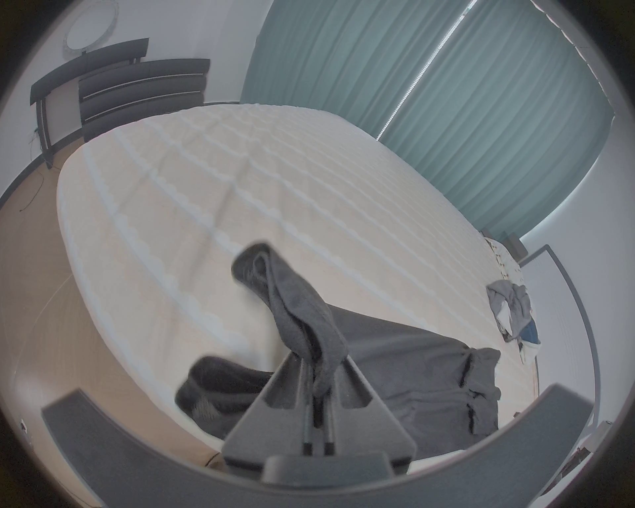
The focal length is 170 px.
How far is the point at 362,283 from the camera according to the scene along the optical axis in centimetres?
23.7

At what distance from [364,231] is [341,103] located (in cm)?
155.5

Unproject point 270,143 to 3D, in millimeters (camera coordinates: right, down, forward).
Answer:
(-106, -258, 351)

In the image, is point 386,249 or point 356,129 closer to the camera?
point 386,249

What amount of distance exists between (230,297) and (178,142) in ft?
1.043

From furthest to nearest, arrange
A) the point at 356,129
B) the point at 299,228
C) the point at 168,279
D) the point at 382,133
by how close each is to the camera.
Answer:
the point at 382,133 → the point at 356,129 → the point at 299,228 → the point at 168,279

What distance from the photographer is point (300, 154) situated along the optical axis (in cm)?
37.7

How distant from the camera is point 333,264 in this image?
23.4 cm

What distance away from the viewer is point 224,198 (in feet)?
0.692

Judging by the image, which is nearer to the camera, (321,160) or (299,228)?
(299,228)

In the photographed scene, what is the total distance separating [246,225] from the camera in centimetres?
20.7

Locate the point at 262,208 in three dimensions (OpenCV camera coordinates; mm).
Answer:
(-76, -65, 234)

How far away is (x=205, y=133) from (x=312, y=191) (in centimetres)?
26.7

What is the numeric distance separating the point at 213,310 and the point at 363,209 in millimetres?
320

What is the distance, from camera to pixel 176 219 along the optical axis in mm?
165

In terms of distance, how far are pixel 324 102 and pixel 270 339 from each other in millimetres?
1826

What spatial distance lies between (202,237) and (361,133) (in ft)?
3.725

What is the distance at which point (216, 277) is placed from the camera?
0.157 m

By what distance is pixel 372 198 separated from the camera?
0.398 m

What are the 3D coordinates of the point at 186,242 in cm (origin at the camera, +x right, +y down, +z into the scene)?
(-14.0, -1.2, 15.8)

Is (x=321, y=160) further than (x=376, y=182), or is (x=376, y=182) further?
(x=376, y=182)

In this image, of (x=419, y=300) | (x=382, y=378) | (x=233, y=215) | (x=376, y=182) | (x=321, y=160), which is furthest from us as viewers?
(x=376, y=182)

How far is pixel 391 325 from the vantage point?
0.669 feet
